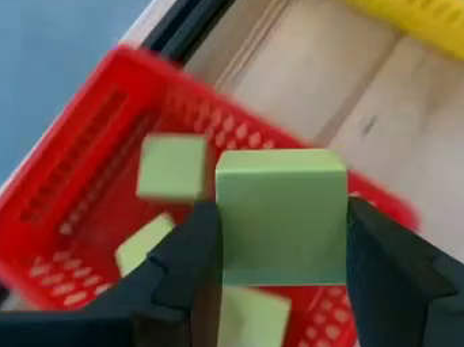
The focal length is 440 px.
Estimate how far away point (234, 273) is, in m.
0.102
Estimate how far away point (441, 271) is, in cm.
6.9
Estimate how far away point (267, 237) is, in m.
0.100
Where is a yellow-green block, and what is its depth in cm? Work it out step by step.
Location: (136, 248)
Opposite edges: (118, 266), (169, 216)
Size in pixels = √((169 − 118)² + (266 − 216)²) = 71 px
Real size ≈ 3.3 cm
Depth = focal length × real size / size in pixels = 440 × 3.3 / 71 = 20.5 cm
